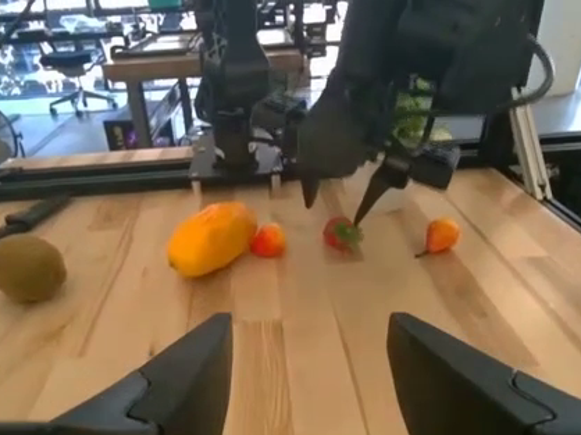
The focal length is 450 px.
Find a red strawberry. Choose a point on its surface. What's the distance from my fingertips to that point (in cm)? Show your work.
Where the fingertips would meet: at (318, 333), depth ≈ 11.0 cm
Red strawberry: at (344, 235), depth ≈ 44.0 cm
Ahead = object depth − fingertip depth = 44.0 − 11.0 = 33.0 cm
Right of the fingertips ≈ 5.5 cm
Down from the fingertips ≈ -3.8 cm
Straight-line distance = √(ahead² + right² + down²) = √(33.0² + 5.5² + (-3.8)²) = 33.7 cm
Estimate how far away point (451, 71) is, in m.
0.276
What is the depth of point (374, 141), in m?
0.329
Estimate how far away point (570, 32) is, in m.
3.368
